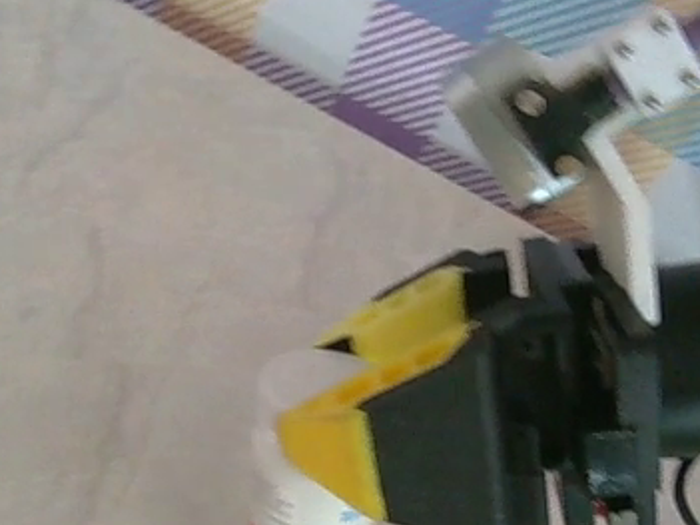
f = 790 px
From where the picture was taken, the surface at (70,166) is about 468 millimeters away.
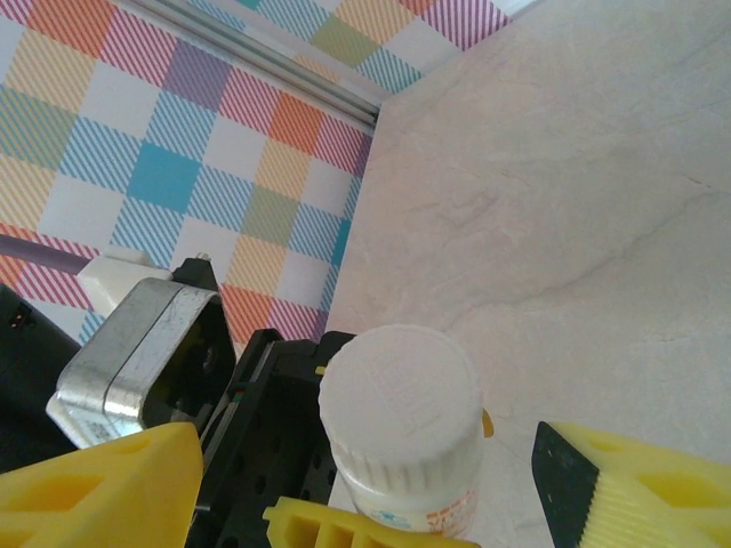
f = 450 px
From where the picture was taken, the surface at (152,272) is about 142 millimeters away.
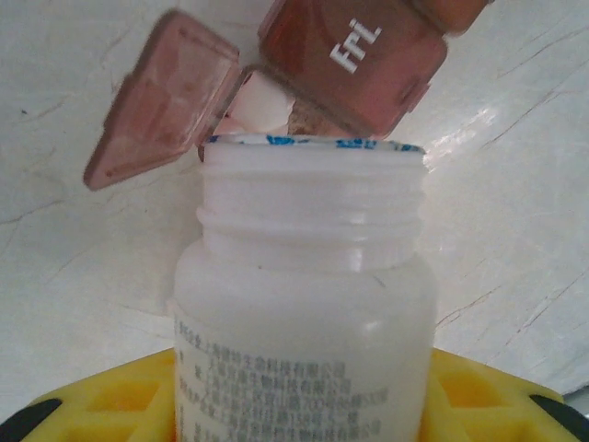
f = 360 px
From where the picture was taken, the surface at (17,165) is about 102 millimeters away.
